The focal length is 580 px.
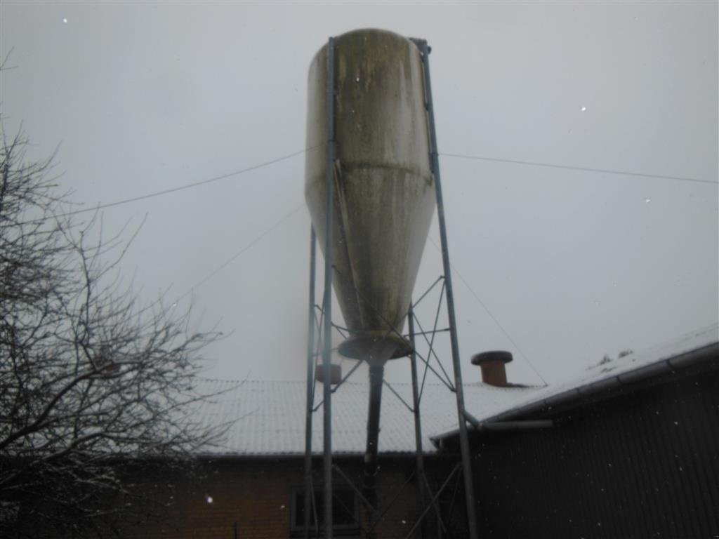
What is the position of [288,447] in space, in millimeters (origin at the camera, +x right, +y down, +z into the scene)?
(-1195, 3014, 9859)

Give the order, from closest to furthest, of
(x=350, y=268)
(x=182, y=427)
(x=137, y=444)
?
1. (x=137, y=444)
2. (x=350, y=268)
3. (x=182, y=427)

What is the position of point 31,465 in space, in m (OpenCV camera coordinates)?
(-2.90, 1.74, 5.15)

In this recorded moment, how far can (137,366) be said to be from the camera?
18.8ft

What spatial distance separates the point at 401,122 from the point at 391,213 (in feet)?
4.23

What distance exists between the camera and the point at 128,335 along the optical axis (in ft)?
20.8

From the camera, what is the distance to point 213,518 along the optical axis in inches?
372

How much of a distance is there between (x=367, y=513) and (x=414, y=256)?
4986 mm

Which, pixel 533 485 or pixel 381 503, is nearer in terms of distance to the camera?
pixel 533 485

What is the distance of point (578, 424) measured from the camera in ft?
23.5

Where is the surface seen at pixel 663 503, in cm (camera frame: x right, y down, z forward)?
(309, 237, 590)

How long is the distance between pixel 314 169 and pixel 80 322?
371cm

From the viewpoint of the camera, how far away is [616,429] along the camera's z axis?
6.56 metres

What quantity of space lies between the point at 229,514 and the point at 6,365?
4.99 metres

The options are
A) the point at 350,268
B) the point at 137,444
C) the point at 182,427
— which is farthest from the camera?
the point at 182,427

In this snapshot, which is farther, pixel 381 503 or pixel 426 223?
pixel 381 503

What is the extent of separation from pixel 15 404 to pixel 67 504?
3.68 feet

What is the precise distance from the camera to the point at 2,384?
544 centimetres

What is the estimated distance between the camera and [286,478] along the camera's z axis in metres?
9.95

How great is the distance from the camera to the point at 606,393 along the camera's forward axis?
21.1 ft

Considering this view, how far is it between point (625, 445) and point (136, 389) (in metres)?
5.44

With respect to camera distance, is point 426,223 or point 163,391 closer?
point 163,391

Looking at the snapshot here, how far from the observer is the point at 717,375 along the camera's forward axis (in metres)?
5.44
